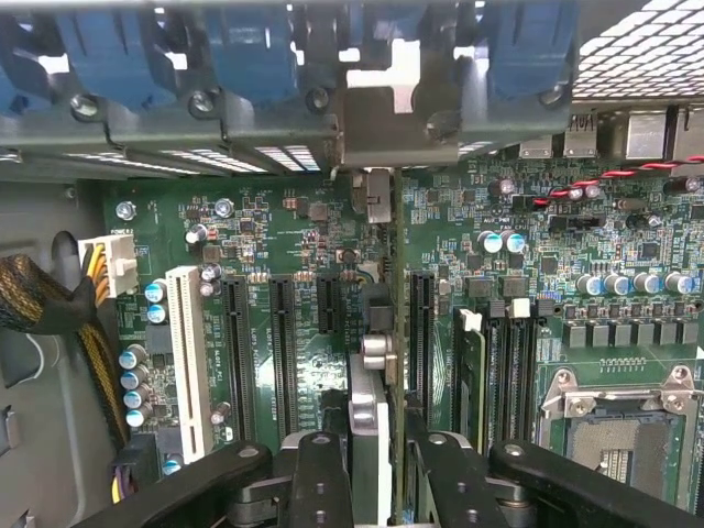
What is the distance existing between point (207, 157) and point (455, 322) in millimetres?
128

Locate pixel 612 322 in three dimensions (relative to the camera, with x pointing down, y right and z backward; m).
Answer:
(0.024, 0.120, -0.196)

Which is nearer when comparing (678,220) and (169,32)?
(169,32)

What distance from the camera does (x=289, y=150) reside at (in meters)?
0.100

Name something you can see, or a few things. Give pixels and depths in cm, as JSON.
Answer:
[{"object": "green motherboard", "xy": [298, 231], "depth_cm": 18.8}, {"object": "thin black gpu card", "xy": [371, 435], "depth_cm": 12.1}]

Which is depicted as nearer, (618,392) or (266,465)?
(266,465)

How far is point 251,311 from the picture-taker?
0.633ft

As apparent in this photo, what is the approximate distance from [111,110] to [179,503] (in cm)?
7.2

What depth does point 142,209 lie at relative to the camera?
18.5cm

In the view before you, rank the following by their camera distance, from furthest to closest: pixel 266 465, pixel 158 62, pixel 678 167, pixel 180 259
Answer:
pixel 180 259, pixel 678 167, pixel 266 465, pixel 158 62

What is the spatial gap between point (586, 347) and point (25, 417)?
227mm

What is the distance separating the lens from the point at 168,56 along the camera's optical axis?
0.069 m

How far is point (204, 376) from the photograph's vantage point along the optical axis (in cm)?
19.2

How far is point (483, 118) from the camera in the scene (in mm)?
77

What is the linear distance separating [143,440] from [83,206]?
0.352 feet

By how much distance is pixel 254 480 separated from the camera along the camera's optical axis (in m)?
0.094

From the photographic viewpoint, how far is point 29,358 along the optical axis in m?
0.145

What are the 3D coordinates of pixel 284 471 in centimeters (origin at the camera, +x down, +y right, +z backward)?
(4.6, -1.5, -9.9)
